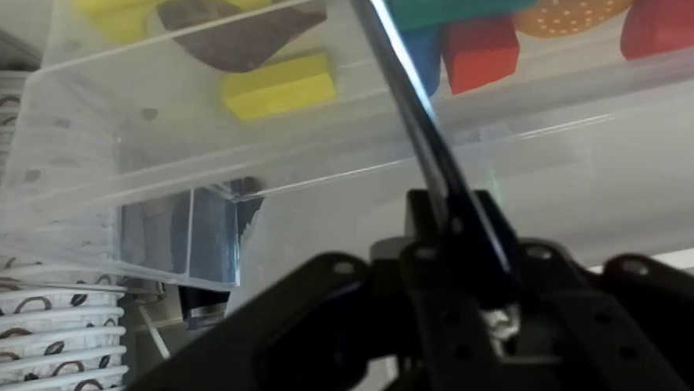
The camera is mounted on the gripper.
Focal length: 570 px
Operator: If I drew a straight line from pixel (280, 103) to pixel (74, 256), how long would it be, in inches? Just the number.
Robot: 6.2
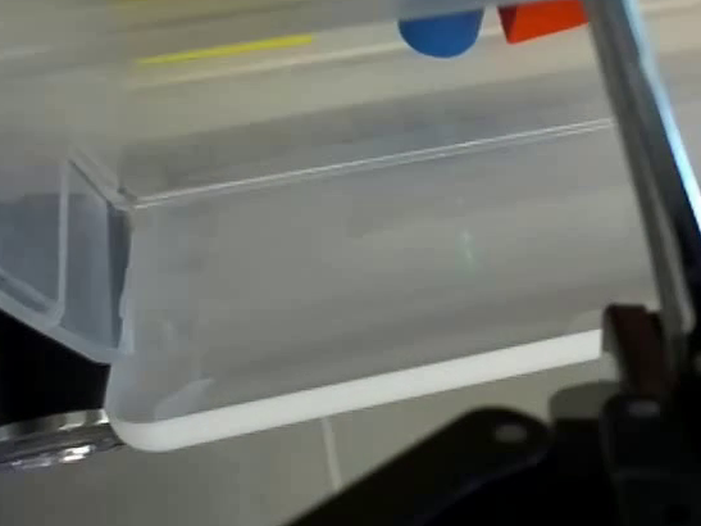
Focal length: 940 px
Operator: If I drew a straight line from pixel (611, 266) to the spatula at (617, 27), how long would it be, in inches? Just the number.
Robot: 8.2
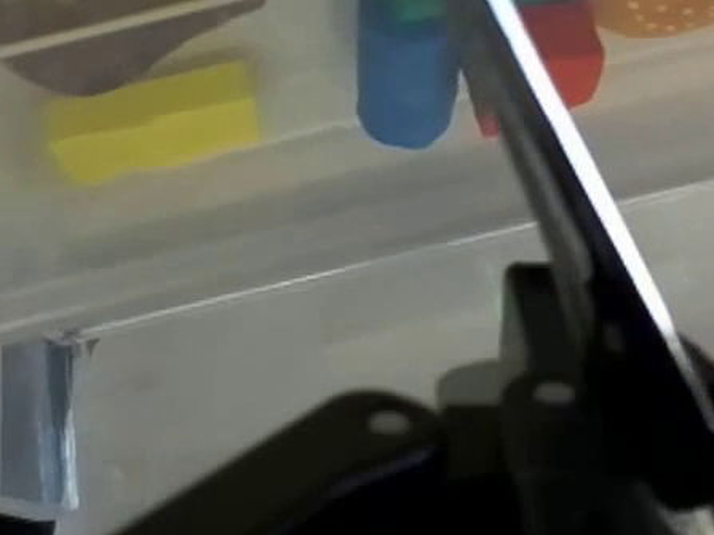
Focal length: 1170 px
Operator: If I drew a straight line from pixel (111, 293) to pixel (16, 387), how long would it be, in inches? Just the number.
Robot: 6.0
